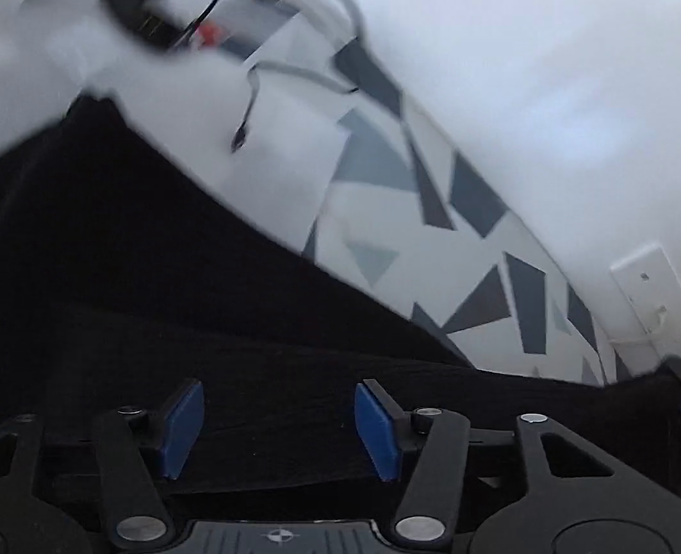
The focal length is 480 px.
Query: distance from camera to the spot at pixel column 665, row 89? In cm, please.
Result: 43.0
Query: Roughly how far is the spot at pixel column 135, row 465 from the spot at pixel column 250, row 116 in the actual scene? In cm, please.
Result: 32.8
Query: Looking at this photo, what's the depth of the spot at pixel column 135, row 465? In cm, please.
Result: 7.4
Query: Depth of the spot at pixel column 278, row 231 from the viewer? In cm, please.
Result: 32.6
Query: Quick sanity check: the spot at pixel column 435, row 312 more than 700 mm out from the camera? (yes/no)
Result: no
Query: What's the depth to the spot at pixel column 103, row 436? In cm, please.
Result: 8.3
